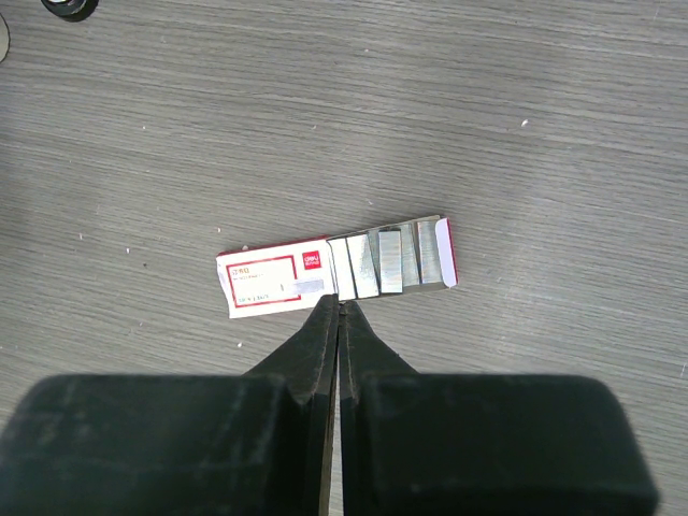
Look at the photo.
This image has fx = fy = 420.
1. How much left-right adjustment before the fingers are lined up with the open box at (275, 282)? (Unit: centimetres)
3.8 centimeters left.
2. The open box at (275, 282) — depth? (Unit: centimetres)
About 24.5 centimeters.
